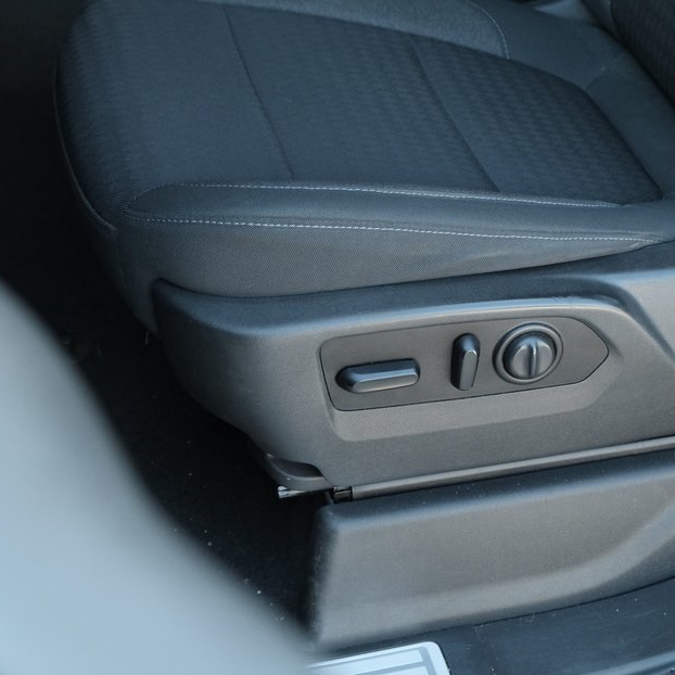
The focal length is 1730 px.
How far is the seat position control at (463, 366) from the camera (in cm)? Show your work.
Edges: (468, 333), (462, 391)
True span ≈ 4.3 cm
Span in the image = √((468 − 462)² + (391 − 333)²) = 58 px
Depth = focal length × true span ÷ span in the image = 1730 × 4.3 ÷ 58 = 128.3 cm
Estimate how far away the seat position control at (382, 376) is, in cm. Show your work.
Edges: (336, 382), (419, 372)
True span ≈ 6.1 cm
Span in the image = √((419 − 336)² + (382 − 372)²) = 84 px
Depth = focal length × true span ÷ span in the image = 1730 × 6.1 ÷ 84 = 125.6 cm
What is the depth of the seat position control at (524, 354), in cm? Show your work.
Edges: (496, 354), (560, 354)
True span ≈ 4.8 cm
Span in the image = 560 − 496 = 64 px
Depth = focal length × true span ÷ span in the image = 1730 × 4.8 ÷ 64 = 129.8 cm
